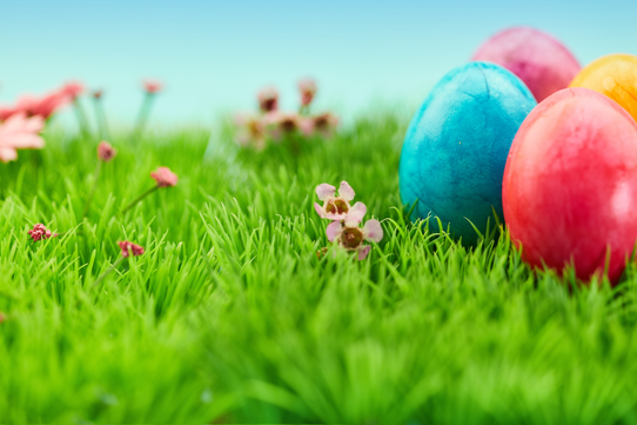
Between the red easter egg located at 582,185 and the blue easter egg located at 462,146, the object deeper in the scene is the blue easter egg.
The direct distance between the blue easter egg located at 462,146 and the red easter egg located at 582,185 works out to 0.043 m.
